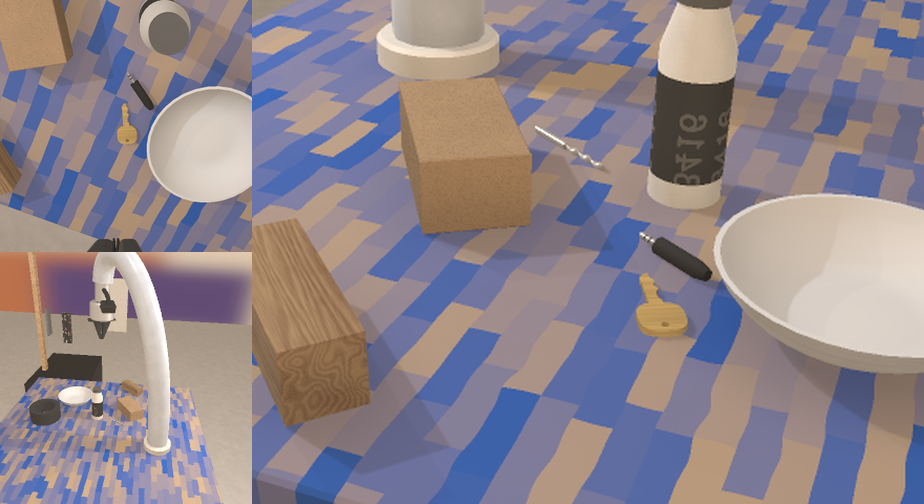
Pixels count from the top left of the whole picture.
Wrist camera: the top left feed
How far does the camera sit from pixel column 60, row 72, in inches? 16.7 inches
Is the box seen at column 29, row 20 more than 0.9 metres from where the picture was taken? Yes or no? no
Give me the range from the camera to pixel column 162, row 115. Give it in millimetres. 411 millimetres
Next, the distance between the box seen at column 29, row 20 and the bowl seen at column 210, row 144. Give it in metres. 0.240 metres
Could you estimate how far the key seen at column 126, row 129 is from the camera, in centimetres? 44.3 centimetres
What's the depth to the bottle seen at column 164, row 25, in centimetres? 27.9 centimetres
